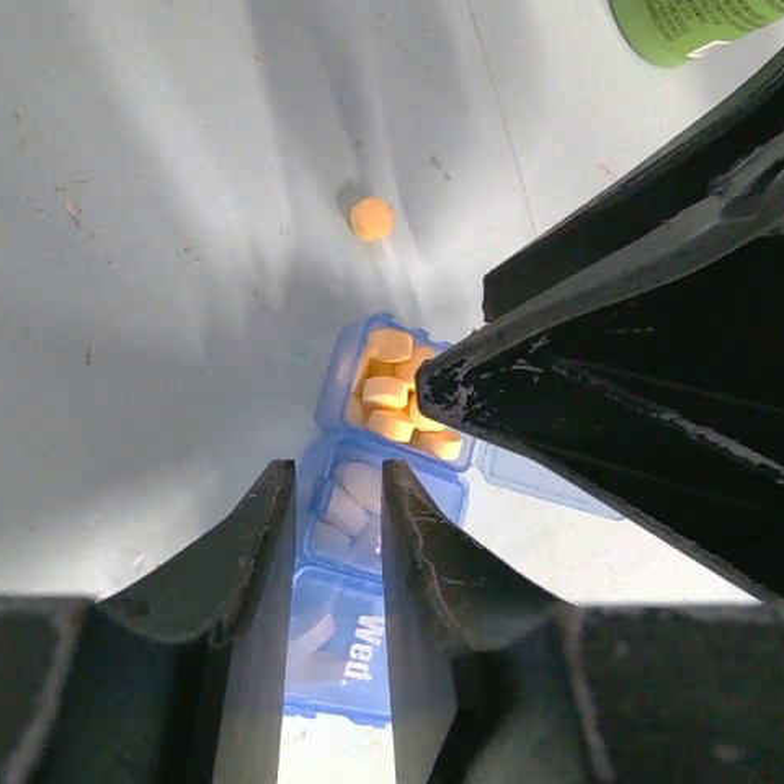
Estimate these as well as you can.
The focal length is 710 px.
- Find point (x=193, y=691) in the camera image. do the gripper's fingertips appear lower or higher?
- The gripper's fingertips are higher in the camera image.
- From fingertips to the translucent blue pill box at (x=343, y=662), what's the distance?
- It's 3.9 cm.
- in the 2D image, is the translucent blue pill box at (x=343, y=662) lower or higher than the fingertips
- In the 2D image, the translucent blue pill box at (x=343, y=662) appears lower than the fingertips.
